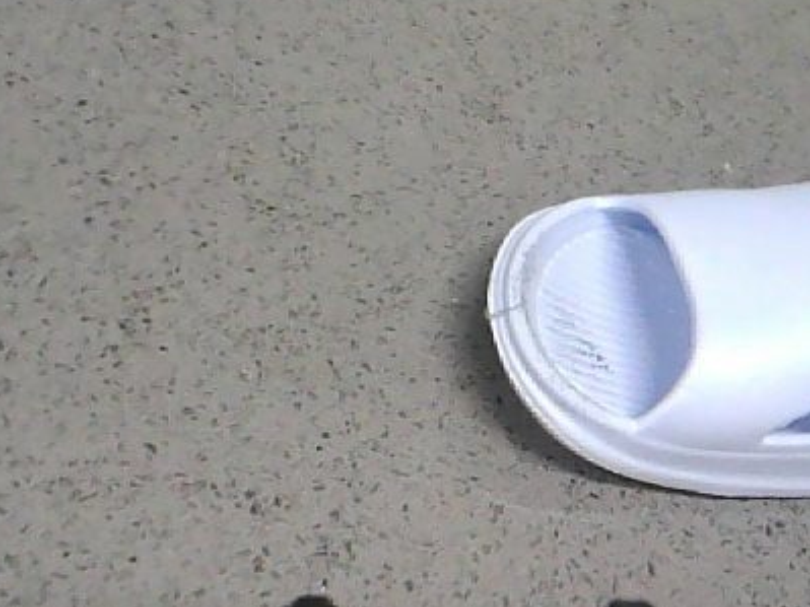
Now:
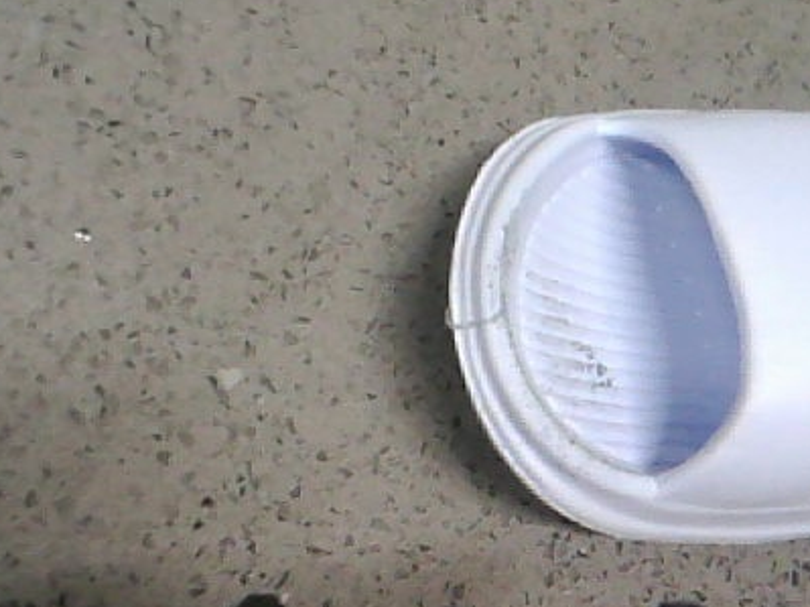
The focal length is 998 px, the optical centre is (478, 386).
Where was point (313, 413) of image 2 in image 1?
[397, 386]
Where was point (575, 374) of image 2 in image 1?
[579, 356]
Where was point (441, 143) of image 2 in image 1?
[490, 224]
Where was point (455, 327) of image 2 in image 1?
[491, 317]
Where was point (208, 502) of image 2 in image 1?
[326, 435]
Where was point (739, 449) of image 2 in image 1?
[690, 391]
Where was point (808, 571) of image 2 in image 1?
[780, 527]
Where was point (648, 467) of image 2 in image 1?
[631, 416]
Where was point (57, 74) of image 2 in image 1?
[237, 179]
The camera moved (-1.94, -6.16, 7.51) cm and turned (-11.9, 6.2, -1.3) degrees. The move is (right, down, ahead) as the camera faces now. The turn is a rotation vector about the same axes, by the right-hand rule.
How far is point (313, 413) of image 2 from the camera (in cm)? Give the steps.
In image 1: (397, 386)
Lens distortion: small
With the camera's turn undone = (397, 386) rotated by (11.9, -6.2, 1.3) degrees = (286, 171)
Disparity in y = 171 - 413 = -242 px
Pixels from centre = 171 - 386 = -215 px
Depth = (focal length * move down - pixels from centre * move ahead) / disparity = (998 * (-6.16) - (-215) * 7.51) / (-242) = (-6147.68 - (-1614.65)) / (-242) = -4533.03 / (-242) = 18.7 cm
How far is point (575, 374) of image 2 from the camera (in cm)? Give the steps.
In image 1: (579, 356)
Lens distortion: small
With the camera's turn undone = (579, 356) rotated by (11.9, -6.2, 1.3) degrees = (475, 146)
Disparity in y = 146 - 374 = -228 px
Pixels from centre = 146 - 386 = -240 px
Depth = (focal length * move down - pixels from centre * move ahead) / disparity = (998 * (-6.16) - (-240) * 7.51) / (-228) = (-6147.68 - (-1802.4)) / (-228) = -4345.28 / (-228) = 19.1 cm
